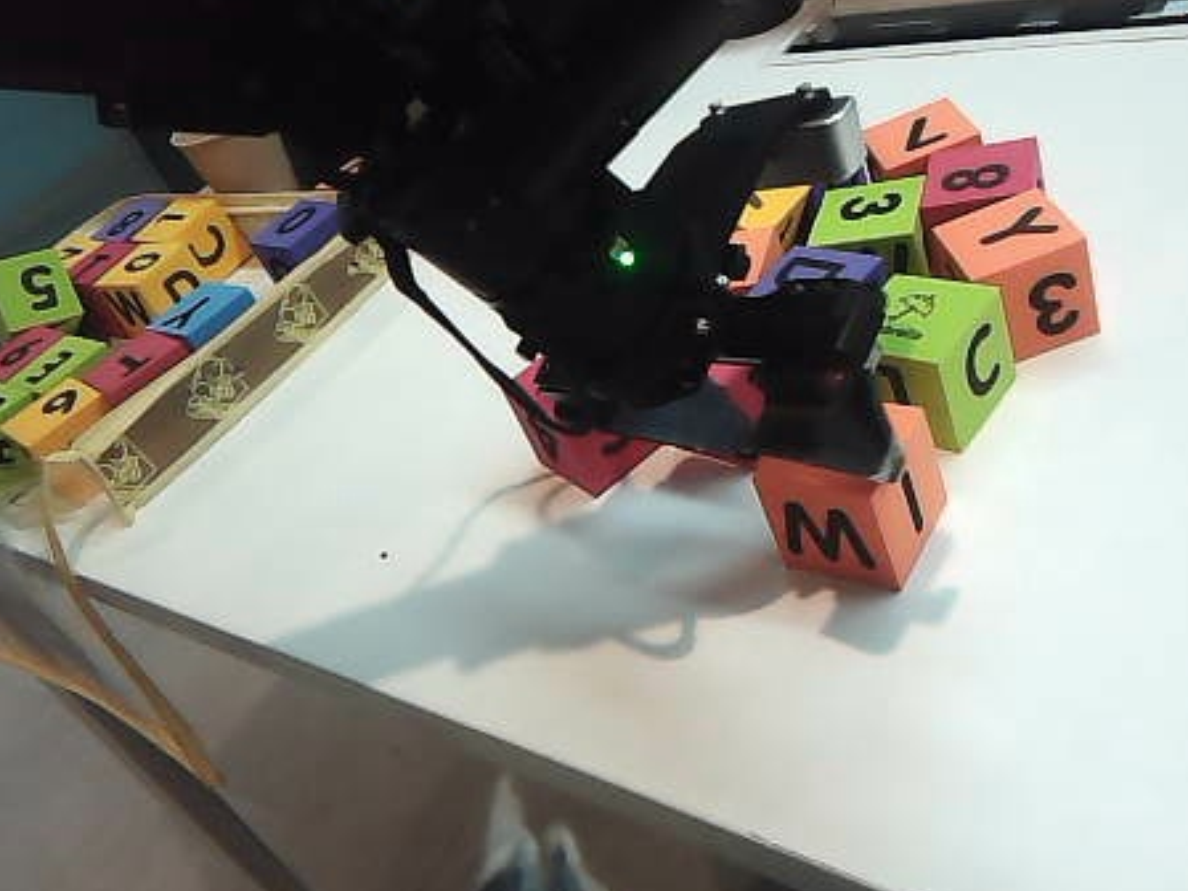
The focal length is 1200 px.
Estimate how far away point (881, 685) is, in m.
0.42
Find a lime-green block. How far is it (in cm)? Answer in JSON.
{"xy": [860, 216], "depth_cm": 57.5}
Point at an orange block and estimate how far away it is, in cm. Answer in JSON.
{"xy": [902, 141], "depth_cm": 61.6}
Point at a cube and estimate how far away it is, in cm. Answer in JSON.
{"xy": [1019, 242], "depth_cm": 51.5}
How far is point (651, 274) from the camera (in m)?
0.36
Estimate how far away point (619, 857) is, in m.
1.29
